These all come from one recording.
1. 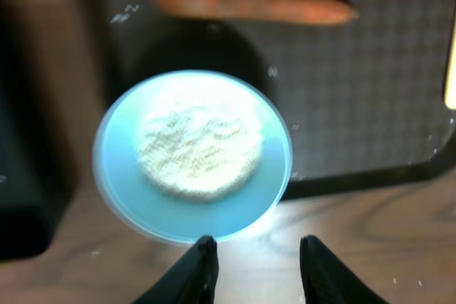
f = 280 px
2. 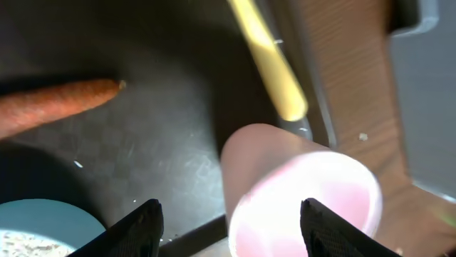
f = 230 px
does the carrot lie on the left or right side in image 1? right
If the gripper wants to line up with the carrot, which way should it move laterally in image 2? left
